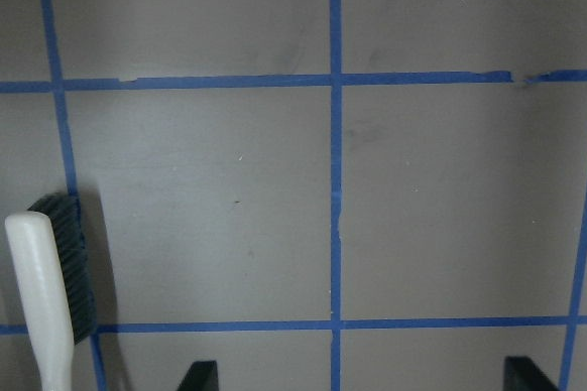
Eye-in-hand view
how far left or right do the fingers have to go to be in line with the brush handle near (32, 241)

0.256 m left, roughly.

How much further along its pointing direction must the tool tip go to reach the level of the brush handle near (32, 241)?

The brush handle near (32, 241): 0.225 m.

